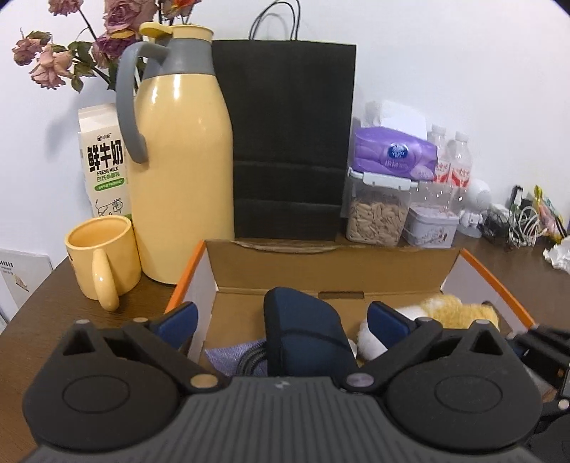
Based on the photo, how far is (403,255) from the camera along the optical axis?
0.295m

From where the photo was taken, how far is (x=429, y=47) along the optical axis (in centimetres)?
39.1

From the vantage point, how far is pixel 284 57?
1.090ft

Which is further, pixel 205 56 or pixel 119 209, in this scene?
pixel 119 209

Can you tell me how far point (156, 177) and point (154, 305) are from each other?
14.6 cm

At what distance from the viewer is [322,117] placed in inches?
14.52

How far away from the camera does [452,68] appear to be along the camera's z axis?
1.342 feet

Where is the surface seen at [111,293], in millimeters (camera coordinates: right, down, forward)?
(-177, 57, 230)

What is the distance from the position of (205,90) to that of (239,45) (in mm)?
151

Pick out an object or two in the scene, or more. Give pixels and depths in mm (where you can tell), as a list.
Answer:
- navy pouch (303, 331)
- box (331, 263): 297 mm

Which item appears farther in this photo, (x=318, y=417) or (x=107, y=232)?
(x=107, y=232)

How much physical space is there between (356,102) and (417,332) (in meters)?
0.487

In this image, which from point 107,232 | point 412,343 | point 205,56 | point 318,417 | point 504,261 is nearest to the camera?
point 318,417

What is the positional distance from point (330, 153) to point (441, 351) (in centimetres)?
35.8

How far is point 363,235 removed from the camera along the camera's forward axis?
44.2 cm

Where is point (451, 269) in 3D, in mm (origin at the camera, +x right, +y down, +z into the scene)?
(229, 43, 309)

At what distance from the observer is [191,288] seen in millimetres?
224

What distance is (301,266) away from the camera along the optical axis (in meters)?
0.297
